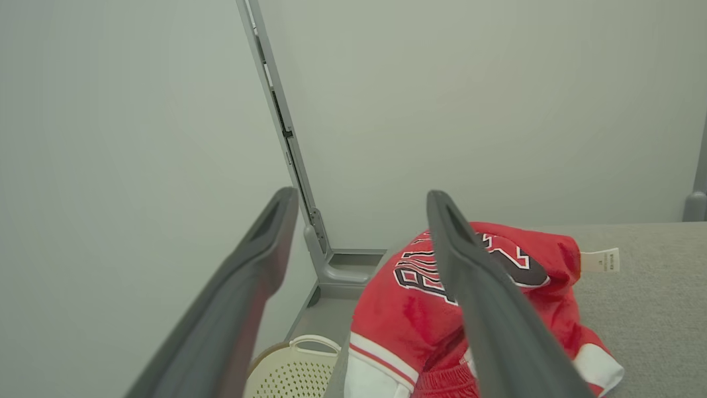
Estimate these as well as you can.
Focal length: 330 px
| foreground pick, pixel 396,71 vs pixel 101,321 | pixel 101,321 |
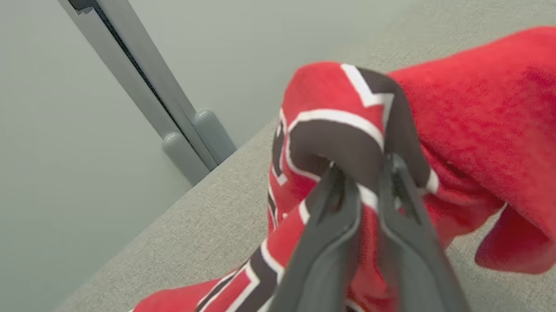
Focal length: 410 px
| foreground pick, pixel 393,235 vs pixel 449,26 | pixel 393,235 |
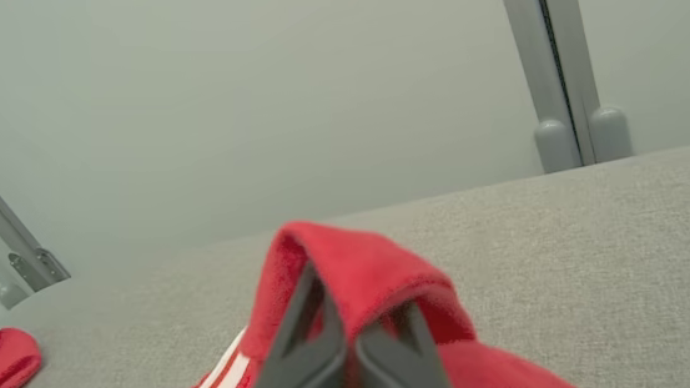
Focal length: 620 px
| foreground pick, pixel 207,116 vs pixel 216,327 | pixel 216,327 |
